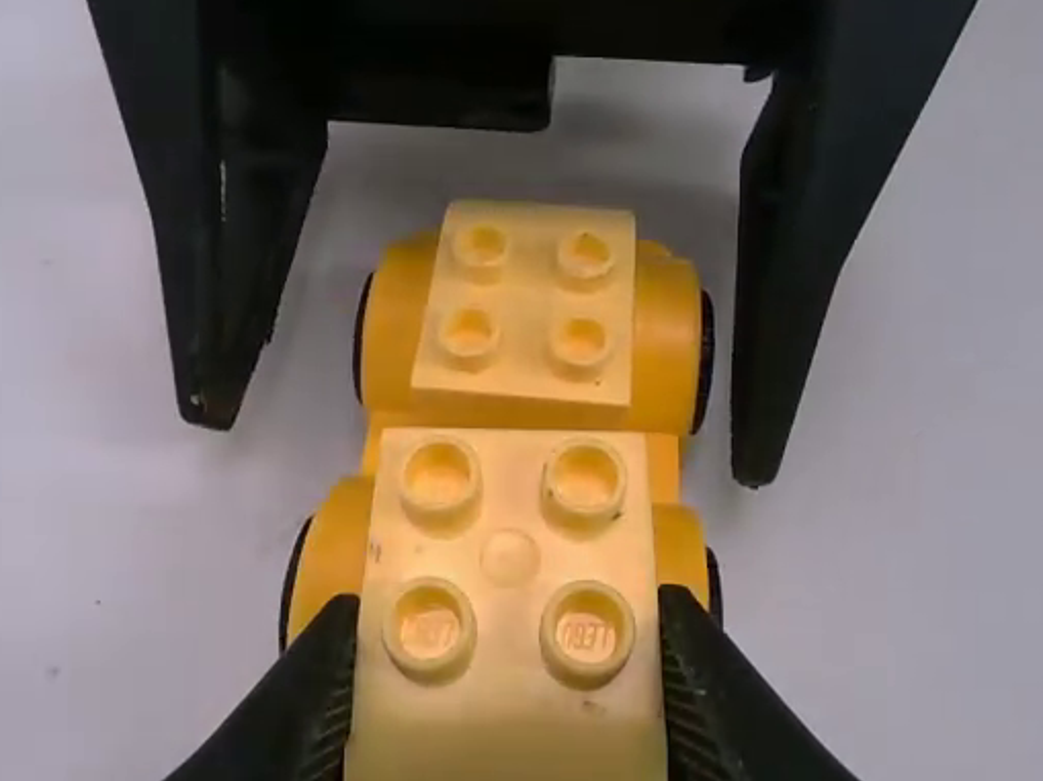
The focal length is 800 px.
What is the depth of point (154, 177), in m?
0.12
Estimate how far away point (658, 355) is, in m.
0.12
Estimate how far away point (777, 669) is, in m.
0.13
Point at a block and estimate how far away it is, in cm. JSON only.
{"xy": [509, 675], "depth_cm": 8.2}
